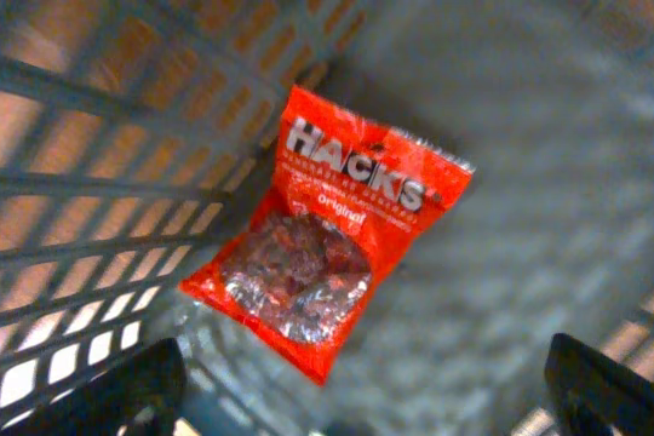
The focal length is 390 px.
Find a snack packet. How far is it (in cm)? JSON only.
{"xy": [368, 183], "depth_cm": 22.8}
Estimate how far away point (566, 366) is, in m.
0.087
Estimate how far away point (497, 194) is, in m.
0.248
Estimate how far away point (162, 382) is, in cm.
8.6
